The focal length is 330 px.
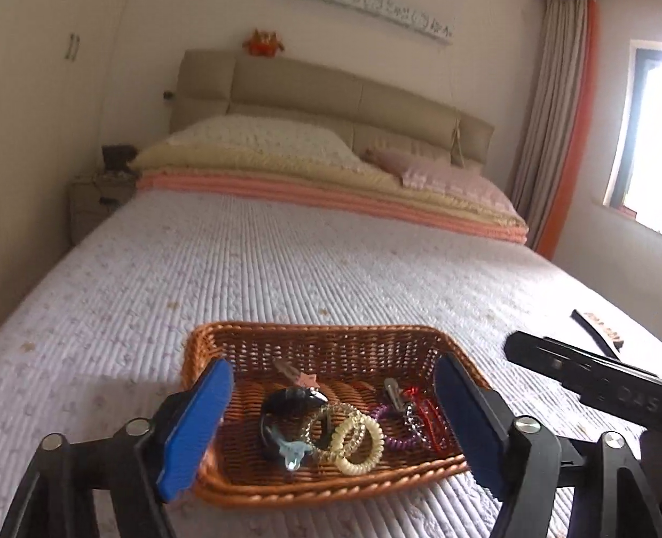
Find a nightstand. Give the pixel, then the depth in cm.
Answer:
(95, 200), 128.7 cm

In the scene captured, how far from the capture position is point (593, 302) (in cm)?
91.6

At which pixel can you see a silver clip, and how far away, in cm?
(392, 392), 31.2 cm

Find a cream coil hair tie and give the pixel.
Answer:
(362, 449)

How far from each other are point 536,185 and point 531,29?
1305 millimetres

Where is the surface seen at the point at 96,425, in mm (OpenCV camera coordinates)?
(-211, 138, 214)

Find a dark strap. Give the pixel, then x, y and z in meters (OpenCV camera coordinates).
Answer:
(597, 331), at (0.673, 0.154, 0.620)

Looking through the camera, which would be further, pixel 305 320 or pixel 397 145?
pixel 397 145

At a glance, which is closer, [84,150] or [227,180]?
[227,180]

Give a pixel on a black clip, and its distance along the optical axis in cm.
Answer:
(287,406), 24.4 cm

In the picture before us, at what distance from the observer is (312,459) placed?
216 mm

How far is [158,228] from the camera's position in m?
0.657

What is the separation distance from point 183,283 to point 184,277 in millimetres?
18

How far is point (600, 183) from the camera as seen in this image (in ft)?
4.926

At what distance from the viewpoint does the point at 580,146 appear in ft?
5.187

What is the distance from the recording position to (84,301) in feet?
1.202

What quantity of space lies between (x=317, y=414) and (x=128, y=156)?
184.2cm

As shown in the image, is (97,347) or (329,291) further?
(329,291)

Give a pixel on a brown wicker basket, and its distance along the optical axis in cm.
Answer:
[324,344], 33.6 cm

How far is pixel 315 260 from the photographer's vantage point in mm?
678

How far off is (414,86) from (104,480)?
6.968 ft

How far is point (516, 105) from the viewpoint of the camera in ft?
6.289

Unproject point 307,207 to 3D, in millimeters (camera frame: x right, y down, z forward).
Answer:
(-81, -209, 1108)
